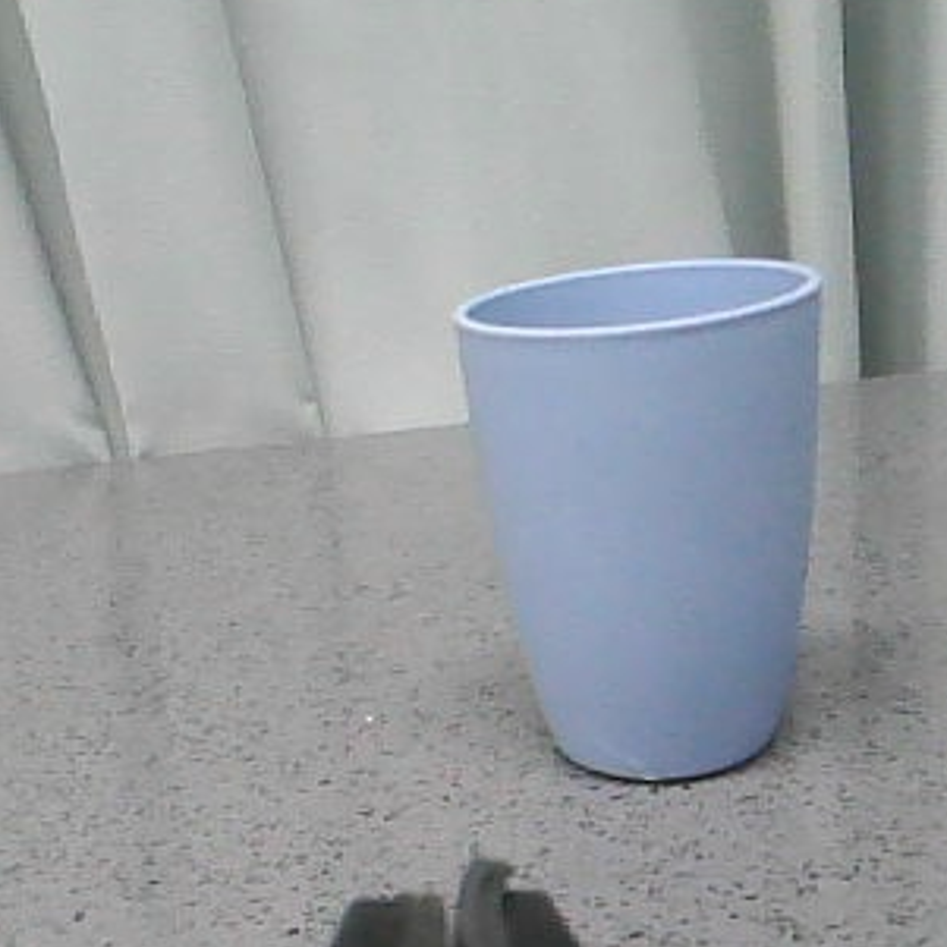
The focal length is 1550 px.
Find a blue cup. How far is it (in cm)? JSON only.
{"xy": [643, 394], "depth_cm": 30.1}
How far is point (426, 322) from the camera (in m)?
0.648
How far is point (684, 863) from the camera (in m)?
0.315
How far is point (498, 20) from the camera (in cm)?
59.4
